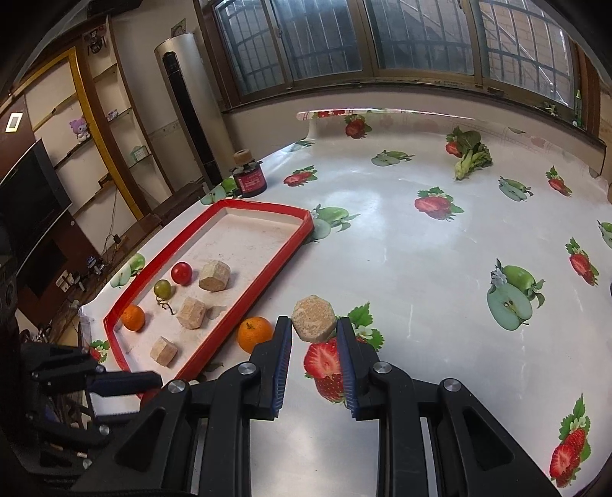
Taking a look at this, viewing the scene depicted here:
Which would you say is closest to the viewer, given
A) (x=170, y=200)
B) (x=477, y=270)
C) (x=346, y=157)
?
(x=477, y=270)

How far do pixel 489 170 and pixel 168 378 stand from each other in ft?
2.051

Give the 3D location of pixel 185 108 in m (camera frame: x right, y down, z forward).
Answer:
(-1.006, -1.229, 1.364)

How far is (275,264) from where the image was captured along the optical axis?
260 millimetres

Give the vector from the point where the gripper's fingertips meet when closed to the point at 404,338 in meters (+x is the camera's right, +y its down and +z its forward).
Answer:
(0.080, 0.029, 0.060)

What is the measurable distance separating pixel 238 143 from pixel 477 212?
2.212m

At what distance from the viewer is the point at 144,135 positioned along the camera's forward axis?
4.443ft

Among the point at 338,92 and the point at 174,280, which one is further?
the point at 338,92

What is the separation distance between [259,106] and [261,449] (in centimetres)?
201.6

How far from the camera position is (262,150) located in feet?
6.183

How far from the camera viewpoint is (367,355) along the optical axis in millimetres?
89

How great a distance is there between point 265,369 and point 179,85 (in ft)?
6.824

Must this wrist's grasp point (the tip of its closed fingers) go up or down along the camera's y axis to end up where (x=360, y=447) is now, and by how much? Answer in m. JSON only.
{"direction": "down", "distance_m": 0.101}

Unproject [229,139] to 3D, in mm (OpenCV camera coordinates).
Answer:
(-741, -1109, 1805)

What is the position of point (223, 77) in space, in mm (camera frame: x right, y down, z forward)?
(-782, -1631, 1478)

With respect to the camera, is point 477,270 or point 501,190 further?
point 501,190

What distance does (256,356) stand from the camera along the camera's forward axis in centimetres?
8.9

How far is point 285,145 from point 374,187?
1.600 metres

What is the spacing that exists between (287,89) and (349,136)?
1.303 metres

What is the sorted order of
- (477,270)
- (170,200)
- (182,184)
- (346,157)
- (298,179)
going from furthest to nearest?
(182,184)
(170,200)
(346,157)
(298,179)
(477,270)

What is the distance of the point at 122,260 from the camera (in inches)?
53.61

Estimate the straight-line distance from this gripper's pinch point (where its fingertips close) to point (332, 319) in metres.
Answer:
0.017

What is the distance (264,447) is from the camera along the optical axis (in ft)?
0.472

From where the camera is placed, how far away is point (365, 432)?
14.1 cm

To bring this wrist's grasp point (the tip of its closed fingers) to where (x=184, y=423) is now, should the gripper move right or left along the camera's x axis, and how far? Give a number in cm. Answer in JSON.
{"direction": "left", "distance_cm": 4.1}

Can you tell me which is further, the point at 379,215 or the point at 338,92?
the point at 338,92

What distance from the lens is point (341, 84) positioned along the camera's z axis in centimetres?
111.6
